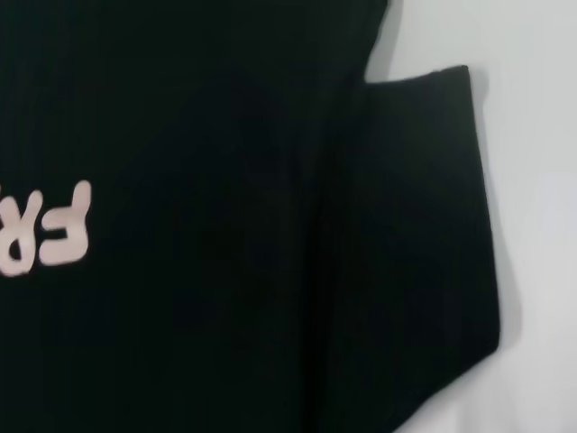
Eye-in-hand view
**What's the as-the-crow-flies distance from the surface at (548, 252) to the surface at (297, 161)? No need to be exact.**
12 cm

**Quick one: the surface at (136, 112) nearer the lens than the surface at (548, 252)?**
nope

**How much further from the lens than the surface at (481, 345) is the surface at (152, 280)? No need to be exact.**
7 cm

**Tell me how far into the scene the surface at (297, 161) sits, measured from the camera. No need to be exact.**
27 cm

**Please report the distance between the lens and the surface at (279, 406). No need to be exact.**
24 cm

